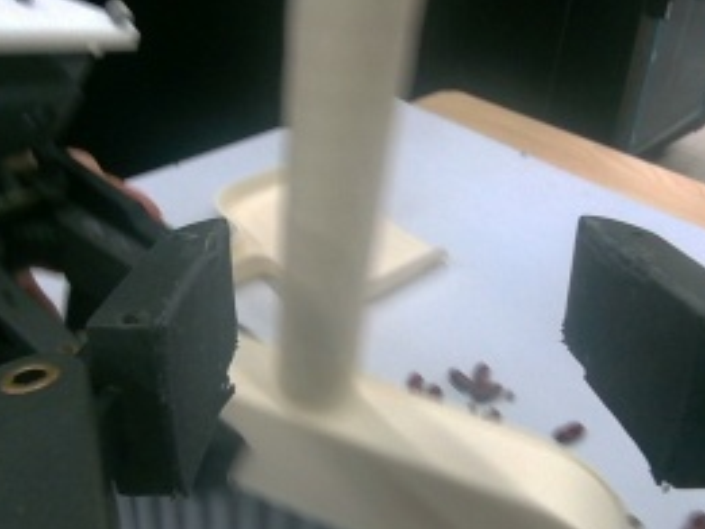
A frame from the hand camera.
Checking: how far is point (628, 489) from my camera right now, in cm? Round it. The camera is 27 cm from point (628, 489).
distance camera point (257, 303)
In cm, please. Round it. Maybe 39 cm.
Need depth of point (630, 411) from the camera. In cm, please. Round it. Depth: 8 cm.
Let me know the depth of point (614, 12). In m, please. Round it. Depth: 1.31 m.
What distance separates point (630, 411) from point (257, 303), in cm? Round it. approx 32 cm
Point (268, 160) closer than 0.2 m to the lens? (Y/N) N
